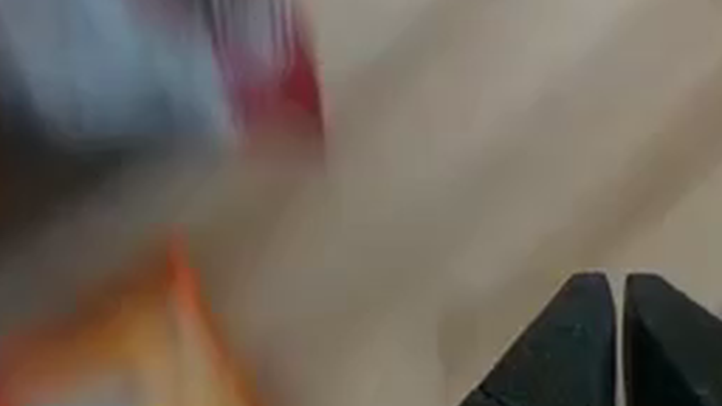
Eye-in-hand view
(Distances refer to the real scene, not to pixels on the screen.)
Measured point to point, the spot at x=480, y=294 and the spot at x=709, y=139 are 10.8 cm apart.
distance from the spot at x=306, y=342 to the spot at x=218, y=54 is roughly 15.4 cm
A string stretched from the spot at x=119, y=351 to the spot at x=712, y=255 would measure 22.6 cm.
Looking at the spot at x=568, y=139 and the spot at x=218, y=54, the camera sits closer to the spot at x=218, y=54.
The distance from the camera to the spot at x=709, y=139 is 34.0 cm.
The image puts the spot at x=306, y=342 at a depth of 32.5 cm.
The spot at x=119, y=351 lies at roughly 27.3 cm from the camera.
The depth at the spot at x=480, y=294 is 33.7 cm.
